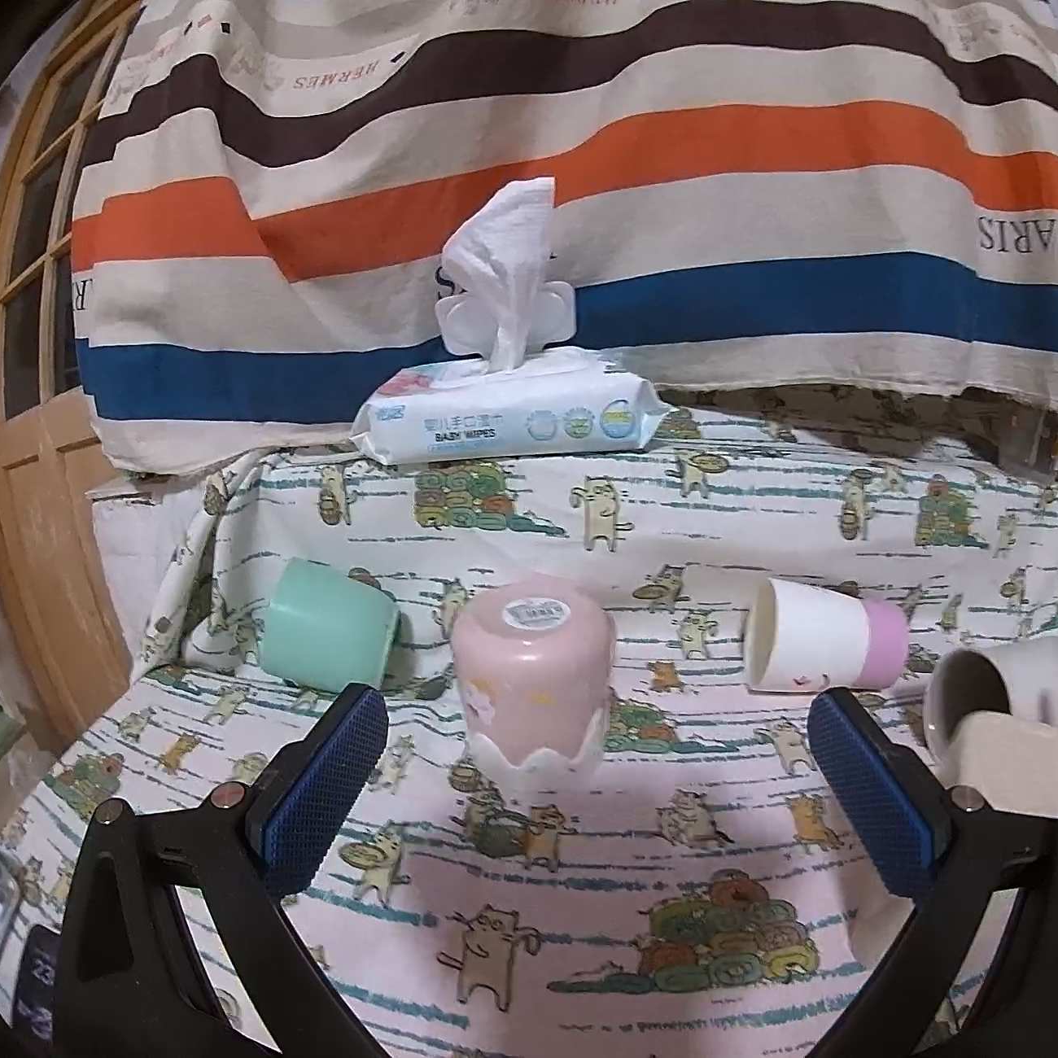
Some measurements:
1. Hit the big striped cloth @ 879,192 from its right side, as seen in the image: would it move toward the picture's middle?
yes
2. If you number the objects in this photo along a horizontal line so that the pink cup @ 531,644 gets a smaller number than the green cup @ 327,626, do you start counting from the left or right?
right
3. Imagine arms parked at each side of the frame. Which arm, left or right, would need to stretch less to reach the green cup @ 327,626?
left
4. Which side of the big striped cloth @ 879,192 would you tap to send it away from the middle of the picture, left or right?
left
